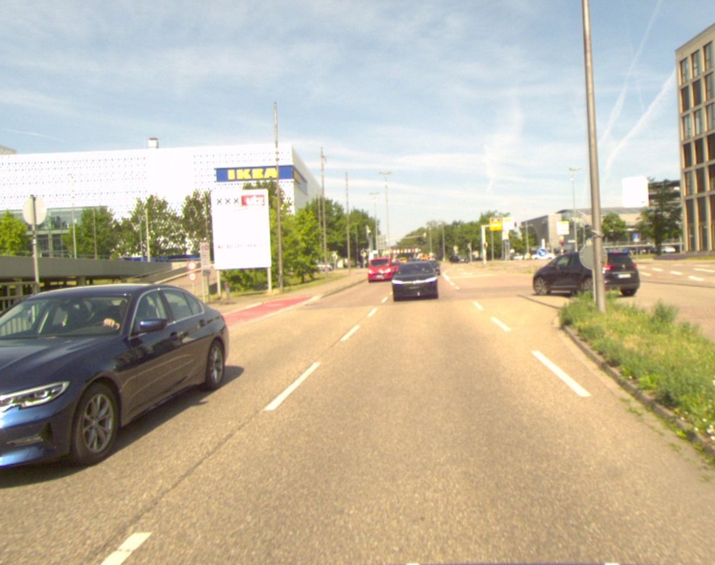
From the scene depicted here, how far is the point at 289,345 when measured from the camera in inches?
512

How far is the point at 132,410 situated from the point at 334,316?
46.9ft

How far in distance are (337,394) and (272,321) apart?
12.2 meters

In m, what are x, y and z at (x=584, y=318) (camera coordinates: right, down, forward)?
(4.36, 0.68, 10.87)

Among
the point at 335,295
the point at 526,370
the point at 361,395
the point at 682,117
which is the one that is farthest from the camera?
the point at 682,117

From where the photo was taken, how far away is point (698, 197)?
68.4 meters

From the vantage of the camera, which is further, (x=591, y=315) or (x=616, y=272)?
(x=616, y=272)

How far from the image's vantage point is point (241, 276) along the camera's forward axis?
139ft

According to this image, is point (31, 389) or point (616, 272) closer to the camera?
point (31, 389)

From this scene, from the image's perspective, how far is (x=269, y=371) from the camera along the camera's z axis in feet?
32.3

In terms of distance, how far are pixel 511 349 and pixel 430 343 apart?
2042 mm

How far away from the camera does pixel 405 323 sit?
53.2 ft

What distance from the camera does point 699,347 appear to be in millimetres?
7942

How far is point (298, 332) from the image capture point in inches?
619

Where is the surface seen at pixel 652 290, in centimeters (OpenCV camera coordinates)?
(1146, 31, 2178)

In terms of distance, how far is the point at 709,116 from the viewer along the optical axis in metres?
65.2

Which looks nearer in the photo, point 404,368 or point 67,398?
point 67,398

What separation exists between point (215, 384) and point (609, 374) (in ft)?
16.5

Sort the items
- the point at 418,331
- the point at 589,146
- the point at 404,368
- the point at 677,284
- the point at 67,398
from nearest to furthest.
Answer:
the point at 67,398, the point at 404,368, the point at 589,146, the point at 418,331, the point at 677,284

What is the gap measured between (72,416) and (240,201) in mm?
28949

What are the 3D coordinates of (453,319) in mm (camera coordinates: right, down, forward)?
(2698, 1001, 16057)

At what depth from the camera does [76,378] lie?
507cm

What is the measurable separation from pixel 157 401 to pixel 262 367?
4.05m
